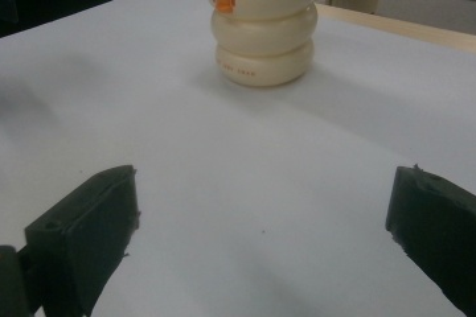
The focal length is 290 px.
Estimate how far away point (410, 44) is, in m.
0.335
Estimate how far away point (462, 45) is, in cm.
36.2
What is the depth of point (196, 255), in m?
0.170
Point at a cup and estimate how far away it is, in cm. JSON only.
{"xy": [263, 41], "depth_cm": 25.3}
